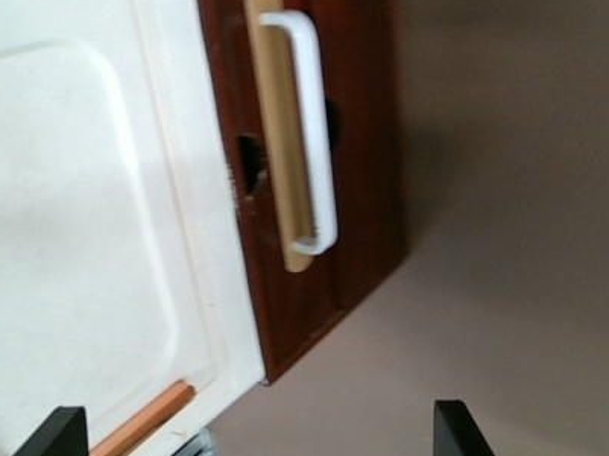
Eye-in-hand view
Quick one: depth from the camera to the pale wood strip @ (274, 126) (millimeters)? The camera is 393 millimeters from the pale wood strip @ (274, 126).
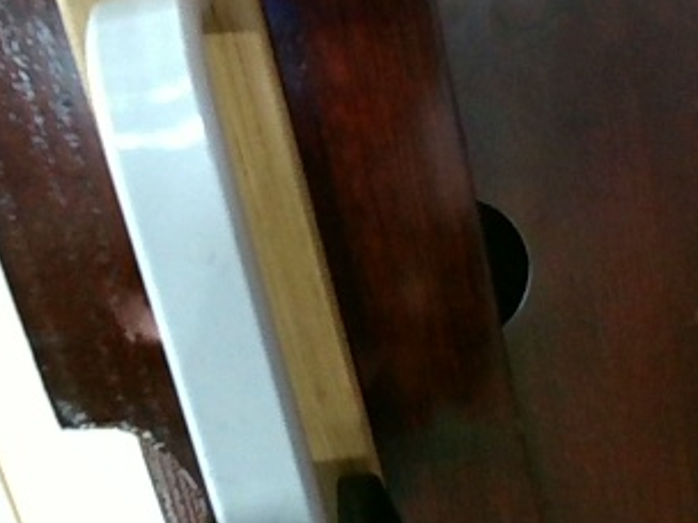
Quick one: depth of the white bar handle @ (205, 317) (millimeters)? The camera is 115 millimeters from the white bar handle @ (205, 317).
